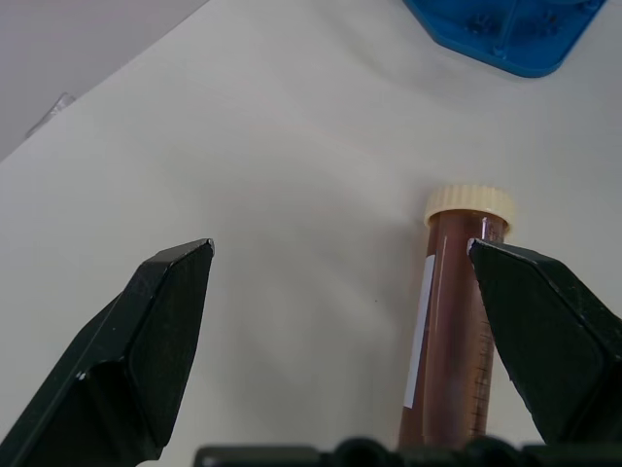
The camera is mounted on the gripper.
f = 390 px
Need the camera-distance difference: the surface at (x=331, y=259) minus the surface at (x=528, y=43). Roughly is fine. -3 cm
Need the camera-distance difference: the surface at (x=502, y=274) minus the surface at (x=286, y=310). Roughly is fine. -8 cm
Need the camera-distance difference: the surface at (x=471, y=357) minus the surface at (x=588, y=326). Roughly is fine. 7 cm
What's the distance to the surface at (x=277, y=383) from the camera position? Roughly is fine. 15 cm
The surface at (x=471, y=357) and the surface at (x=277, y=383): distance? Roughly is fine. 7 cm
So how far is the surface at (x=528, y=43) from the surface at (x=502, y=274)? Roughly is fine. 17 cm
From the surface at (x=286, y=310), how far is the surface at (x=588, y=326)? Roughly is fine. 12 cm
